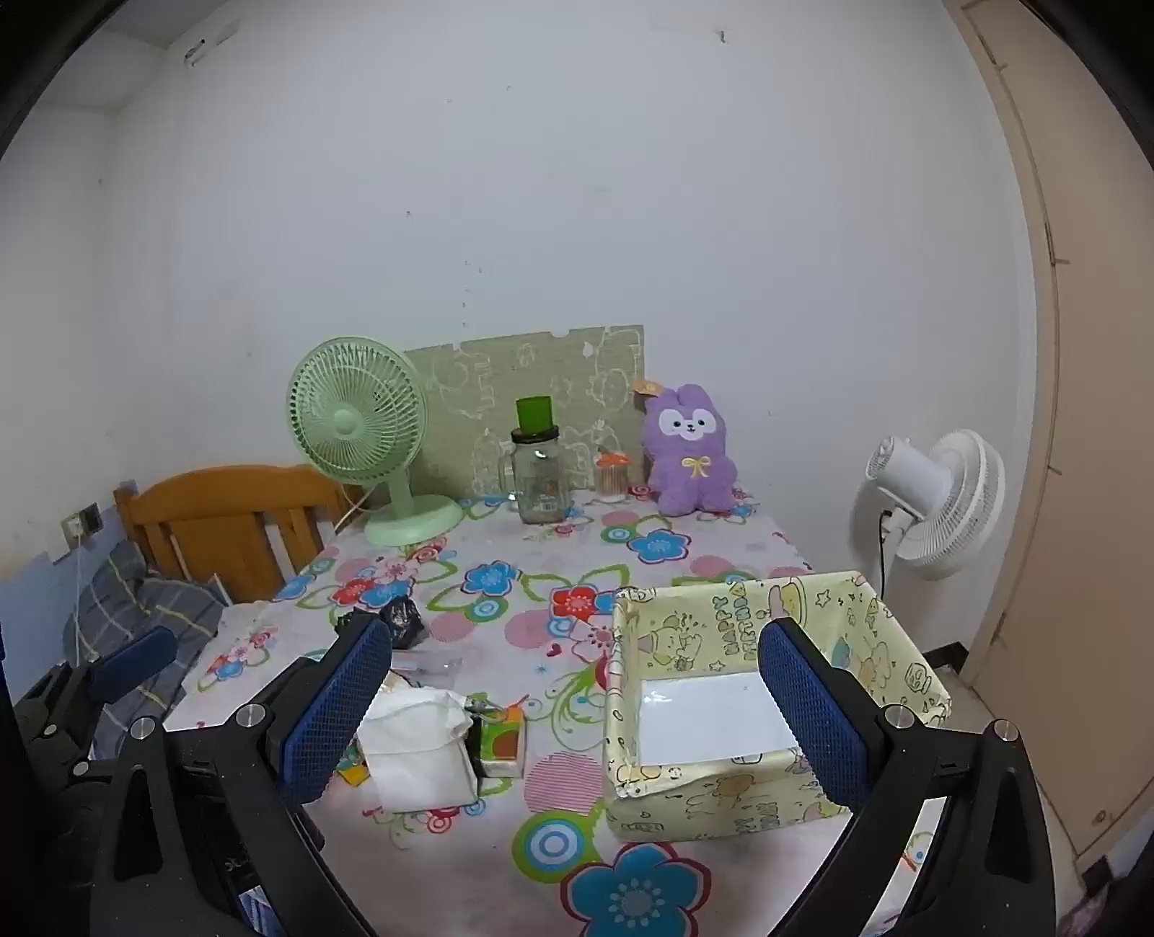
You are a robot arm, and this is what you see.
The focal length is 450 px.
Is the purple plush rabbit at (683, 434)'s width under 7 centimeters? (Y/N) N.
What's nearer the camera in this picture, the yellow cartoon-print box at (703, 629) or the purple plush rabbit at (683, 434)? yellow cartoon-print box
